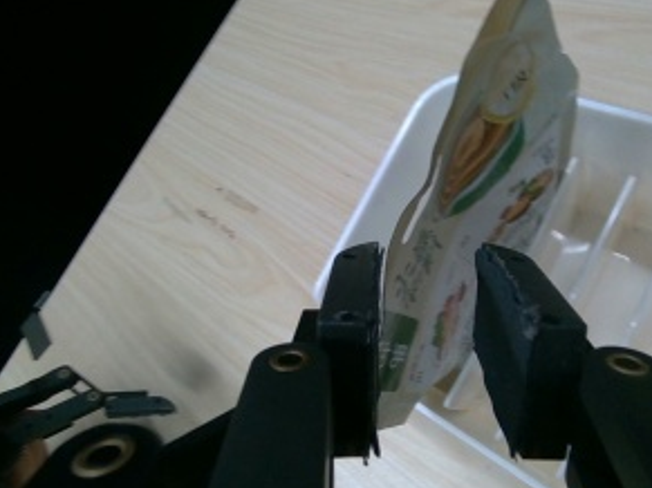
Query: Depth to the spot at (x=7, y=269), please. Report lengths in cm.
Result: ~50.2 cm
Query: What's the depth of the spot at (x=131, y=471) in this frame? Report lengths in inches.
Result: ~2.2 in
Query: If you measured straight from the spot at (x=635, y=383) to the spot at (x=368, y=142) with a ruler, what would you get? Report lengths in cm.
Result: ~29.4 cm
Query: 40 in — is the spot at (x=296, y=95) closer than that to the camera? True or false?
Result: true
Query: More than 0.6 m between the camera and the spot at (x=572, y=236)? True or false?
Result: false
